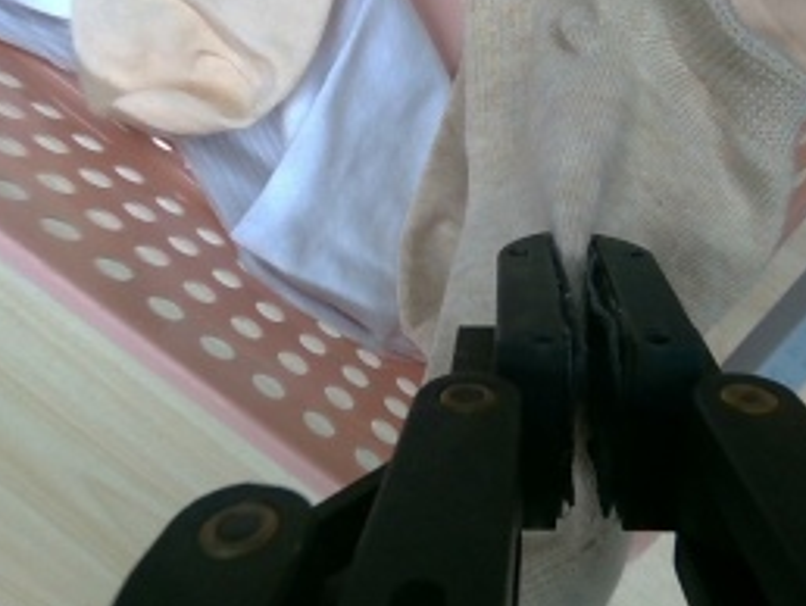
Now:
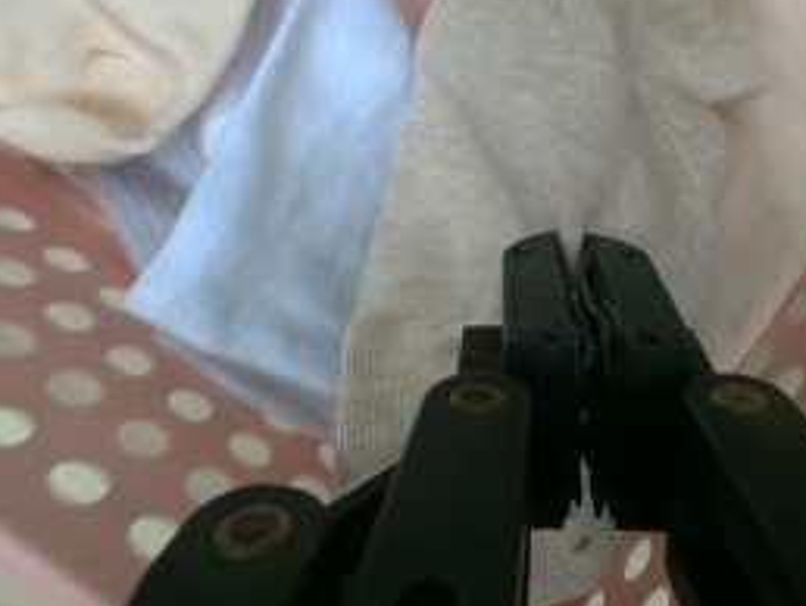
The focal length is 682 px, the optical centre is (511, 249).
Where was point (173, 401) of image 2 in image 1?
[259, 307]
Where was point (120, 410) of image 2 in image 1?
[228, 307]
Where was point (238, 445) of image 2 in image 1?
[305, 341]
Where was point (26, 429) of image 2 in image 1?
[179, 312]
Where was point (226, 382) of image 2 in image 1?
[293, 299]
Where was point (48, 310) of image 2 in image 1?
[169, 239]
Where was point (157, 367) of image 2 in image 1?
[244, 284]
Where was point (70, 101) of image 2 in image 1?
[184, 88]
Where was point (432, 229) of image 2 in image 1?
[448, 191]
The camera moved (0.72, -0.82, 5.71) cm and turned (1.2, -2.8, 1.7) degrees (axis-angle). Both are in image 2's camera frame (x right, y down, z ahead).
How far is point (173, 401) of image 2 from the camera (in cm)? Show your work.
Same point in image 1: (259, 307)
Lens distortion: small
With the camera's turn undone = (259, 307) rotated by (-1.2, 2.8, -1.7) degrees = (298, 327)
Disparity in x = 298 - 173 = 125 px
Pixels from centre = 298 - 511 = -213 px
Depth = (focal length · move right - pixels from centre · move ahead) / disparity = (682 · 0.72 - (-213) · 5.71) / 125 = (491.04 - (-1216.23)) / 125 = 1707.27 / 125 = 13.7 cm
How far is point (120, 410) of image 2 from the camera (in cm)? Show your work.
Same point in image 1: (228, 307)
Lens distortion: small
With the camera's turn undone = (228, 307) rotated by (-1.2, 2.8, -1.7) degrees = (268, 328)
Disparity in x = 268 - 120 = 148 px
Pixels from centre = 268 - 511 = -243 px
Depth = (focal length · move right - pixels from centre · move ahead) / disparity = (682 · 0.72 - (-243) · 5.71) / 148 = (491.04 - (-1387.53)) / 148 = 1878.57 / 148 = 12.7 cm
